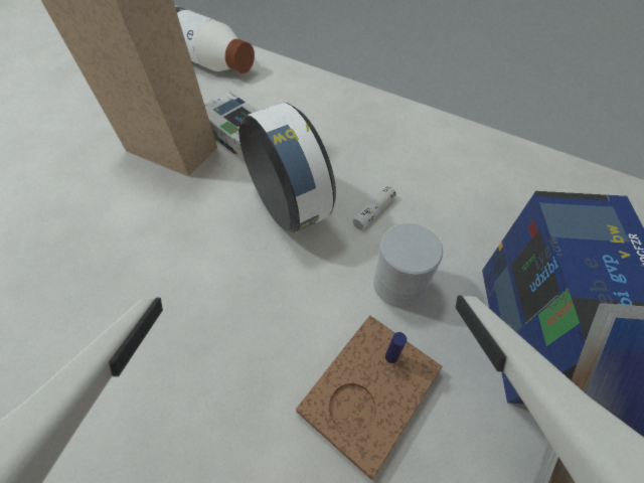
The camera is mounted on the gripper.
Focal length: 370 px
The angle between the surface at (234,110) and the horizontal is 0°.
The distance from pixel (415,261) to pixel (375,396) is 8 cm.
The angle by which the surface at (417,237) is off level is 0°.
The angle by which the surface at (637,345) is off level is 57°.
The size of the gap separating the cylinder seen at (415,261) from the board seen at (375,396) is 2 cm.
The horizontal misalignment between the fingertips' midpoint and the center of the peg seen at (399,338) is 5 cm.
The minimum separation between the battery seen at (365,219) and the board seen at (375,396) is 7 cm.
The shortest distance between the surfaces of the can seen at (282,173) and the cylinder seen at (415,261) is 4 cm.
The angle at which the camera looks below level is 55°.
